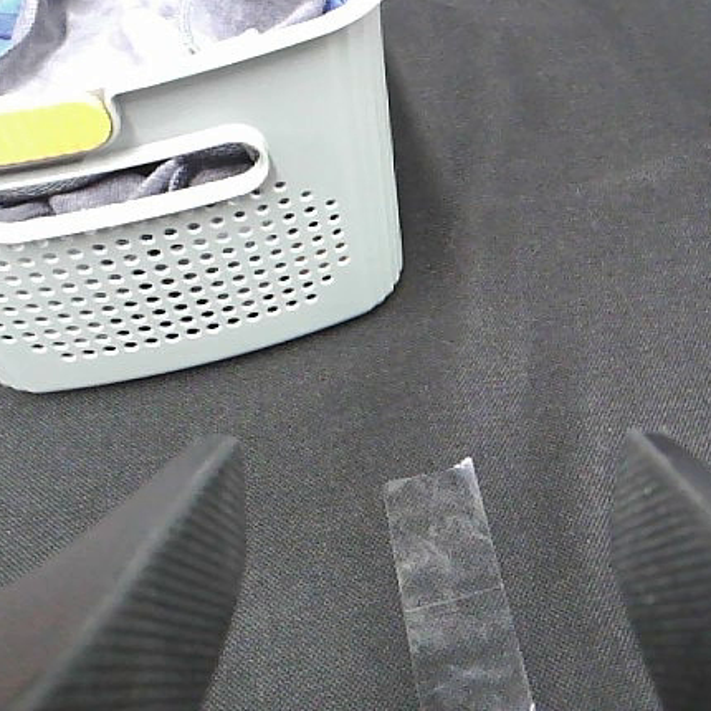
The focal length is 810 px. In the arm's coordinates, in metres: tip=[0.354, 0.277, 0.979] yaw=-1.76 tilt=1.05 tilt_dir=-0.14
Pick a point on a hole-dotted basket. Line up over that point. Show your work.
Hole-dotted basket: at (199, 281)
Spot straight below the gripper: below the image
Gap right in the image: about -0.117 m
Gap up in the image: about 0.189 m
Image right, in the arm's axes = (cos(yaw), sin(yaw)) = (cos(-1.76), sin(-1.76)) = (-0.188, -0.982)
Image up, in the arm's axes = (-sin(yaw), cos(yaw)) = (0.982, -0.188)
Move = gap right * image right + gap up * image up = -0.117 * (-0.188, -0.982) + 0.189 * (0.982, -0.188) = (0.208, 0.079) m
Goal = tip + move = (0.354, 0.277) + (0.208, 0.079) = (0.562, 0.356) m
Length of the move = sqrt(0.208^2 + 0.079^2) = 0.222 m
Lined up before moving (within 0.02 m)? 0.222 >= 0.02, so no
